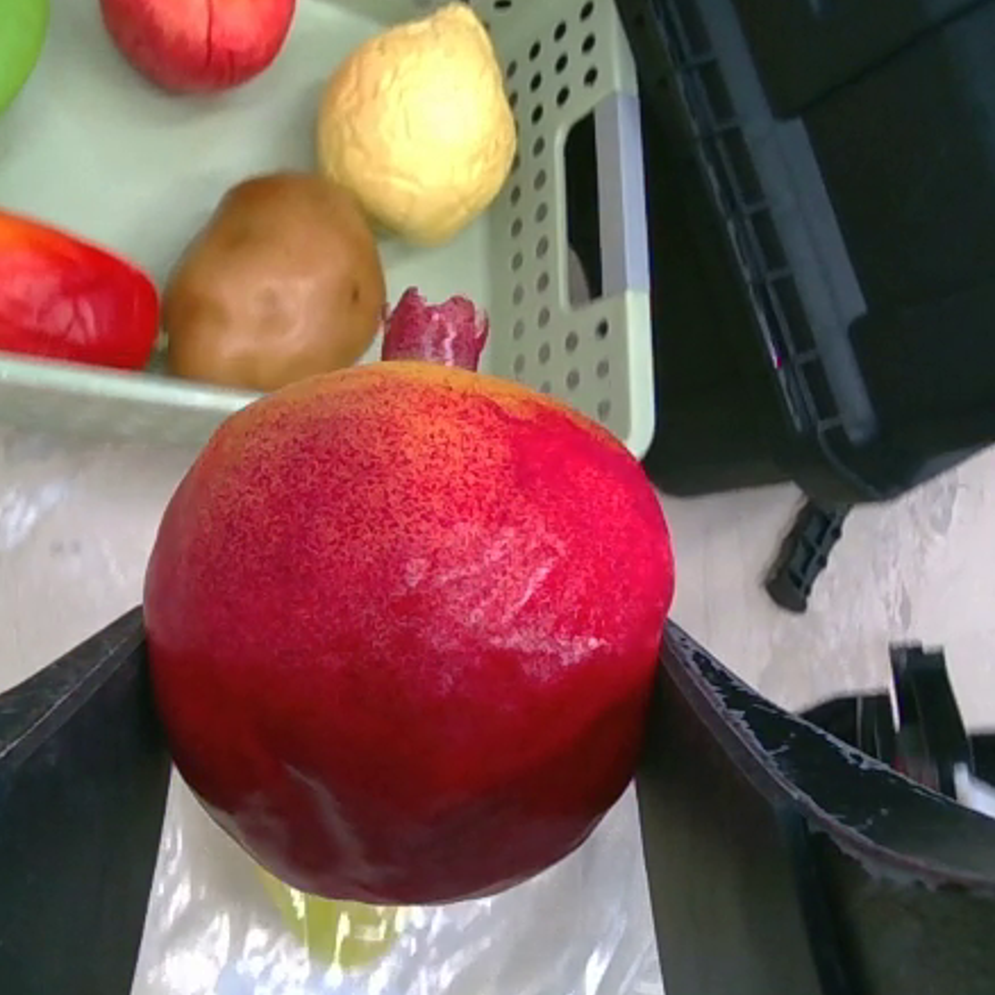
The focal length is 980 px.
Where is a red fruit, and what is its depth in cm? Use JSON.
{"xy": [407, 580], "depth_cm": 10.6}
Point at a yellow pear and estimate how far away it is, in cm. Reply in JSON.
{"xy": [414, 112], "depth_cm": 33.4}
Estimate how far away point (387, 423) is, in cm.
11.6
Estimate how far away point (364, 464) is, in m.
0.112
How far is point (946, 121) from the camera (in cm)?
30.3
